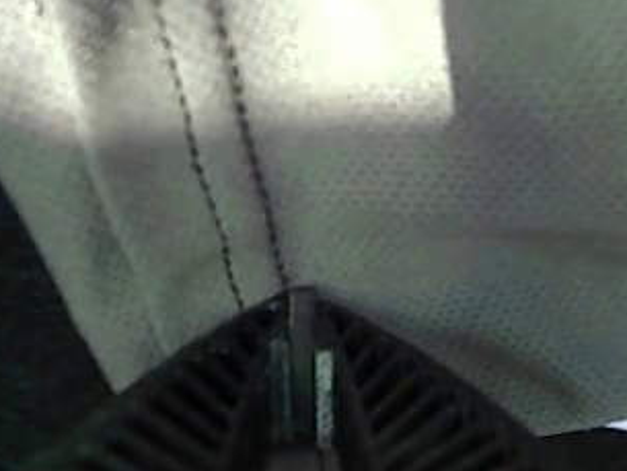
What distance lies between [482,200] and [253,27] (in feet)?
0.12

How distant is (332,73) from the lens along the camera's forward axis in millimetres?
109

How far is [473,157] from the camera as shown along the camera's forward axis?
0.376 feet

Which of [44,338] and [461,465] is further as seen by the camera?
[44,338]

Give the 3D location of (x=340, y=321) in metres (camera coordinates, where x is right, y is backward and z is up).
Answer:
(0.004, -0.124, -0.011)

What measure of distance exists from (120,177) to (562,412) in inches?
2.98

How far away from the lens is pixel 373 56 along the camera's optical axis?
10.9cm

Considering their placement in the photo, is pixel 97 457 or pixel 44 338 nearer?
pixel 97 457

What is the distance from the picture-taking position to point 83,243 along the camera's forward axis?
0.384 feet

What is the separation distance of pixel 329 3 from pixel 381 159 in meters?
0.02

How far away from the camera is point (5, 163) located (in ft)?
0.36

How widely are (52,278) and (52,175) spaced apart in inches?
0.96

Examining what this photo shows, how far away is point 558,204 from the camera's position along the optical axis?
12.0 centimetres

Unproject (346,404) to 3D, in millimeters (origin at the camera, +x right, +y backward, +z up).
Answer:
(4, -110, -19)

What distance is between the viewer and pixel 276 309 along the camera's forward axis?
12.4cm

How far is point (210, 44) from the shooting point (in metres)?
0.11

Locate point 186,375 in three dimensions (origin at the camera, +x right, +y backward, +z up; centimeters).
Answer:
(-1.4, -11.0, -1.6)

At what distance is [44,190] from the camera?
0.366ft

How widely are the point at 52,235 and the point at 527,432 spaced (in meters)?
0.06

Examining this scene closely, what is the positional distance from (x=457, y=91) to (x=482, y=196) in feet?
0.05
